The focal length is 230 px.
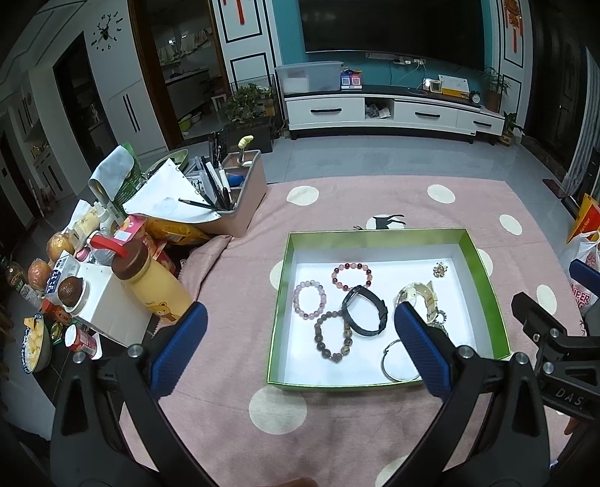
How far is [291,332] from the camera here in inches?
11.61

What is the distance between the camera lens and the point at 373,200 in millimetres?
465

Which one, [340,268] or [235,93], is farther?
[235,93]

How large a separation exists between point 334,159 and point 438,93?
1.232 m

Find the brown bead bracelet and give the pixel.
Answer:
[333,337]

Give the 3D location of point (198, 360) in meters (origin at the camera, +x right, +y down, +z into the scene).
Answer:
(-0.147, 0.178, 0.275)

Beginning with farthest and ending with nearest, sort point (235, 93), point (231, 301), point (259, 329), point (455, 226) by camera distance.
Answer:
point (235, 93) → point (455, 226) → point (231, 301) → point (259, 329)

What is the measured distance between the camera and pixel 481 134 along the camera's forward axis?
1.592 m

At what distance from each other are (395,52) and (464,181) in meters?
1.642

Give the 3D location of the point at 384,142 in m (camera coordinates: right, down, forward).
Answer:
(0.664, -0.741, 1.613)

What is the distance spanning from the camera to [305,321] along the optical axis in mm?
305

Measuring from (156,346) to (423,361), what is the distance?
10.4 centimetres

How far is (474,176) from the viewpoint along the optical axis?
1248 millimetres

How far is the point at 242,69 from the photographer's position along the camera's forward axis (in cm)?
156.3

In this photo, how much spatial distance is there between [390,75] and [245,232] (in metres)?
1.980

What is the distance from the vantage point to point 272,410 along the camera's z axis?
0.733ft

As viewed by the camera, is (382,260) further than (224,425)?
Yes

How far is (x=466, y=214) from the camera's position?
406 millimetres
